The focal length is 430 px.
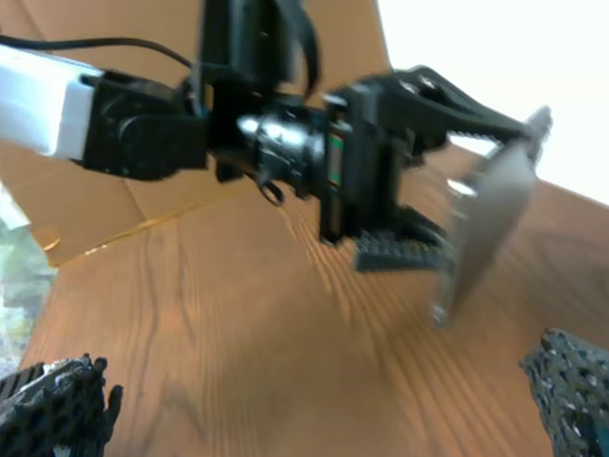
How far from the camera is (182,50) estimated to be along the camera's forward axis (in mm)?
802

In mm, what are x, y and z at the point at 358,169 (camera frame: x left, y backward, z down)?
(-30, -238, -33)

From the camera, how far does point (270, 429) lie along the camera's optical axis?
0.404 meters

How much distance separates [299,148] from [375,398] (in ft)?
0.836

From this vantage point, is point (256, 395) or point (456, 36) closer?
point (256, 395)

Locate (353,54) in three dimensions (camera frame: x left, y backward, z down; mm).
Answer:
(-101, -881, -359)

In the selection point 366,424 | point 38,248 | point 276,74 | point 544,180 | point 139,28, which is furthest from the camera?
point 38,248

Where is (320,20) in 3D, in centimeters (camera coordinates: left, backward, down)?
(-3.1, -83.3, -40.7)

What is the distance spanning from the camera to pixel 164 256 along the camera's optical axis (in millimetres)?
779

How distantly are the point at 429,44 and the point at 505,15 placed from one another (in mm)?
197

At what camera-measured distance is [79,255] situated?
903 millimetres

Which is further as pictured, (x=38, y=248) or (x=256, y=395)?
(x=38, y=248)

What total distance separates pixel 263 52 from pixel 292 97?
0.123ft

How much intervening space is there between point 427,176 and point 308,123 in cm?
51.4

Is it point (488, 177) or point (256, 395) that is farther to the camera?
point (256, 395)

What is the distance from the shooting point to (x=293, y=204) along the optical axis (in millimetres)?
800

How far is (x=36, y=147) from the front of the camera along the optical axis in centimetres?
24.7

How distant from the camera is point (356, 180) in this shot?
0.794 feet

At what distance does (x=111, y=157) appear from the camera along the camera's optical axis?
0.843ft

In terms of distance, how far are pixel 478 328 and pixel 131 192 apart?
72.6 centimetres

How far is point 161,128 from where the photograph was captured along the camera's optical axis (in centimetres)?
25.8

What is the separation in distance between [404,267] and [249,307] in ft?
1.136

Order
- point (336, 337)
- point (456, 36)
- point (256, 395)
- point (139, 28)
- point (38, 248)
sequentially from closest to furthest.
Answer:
point (256, 395) → point (336, 337) → point (456, 36) → point (139, 28) → point (38, 248)
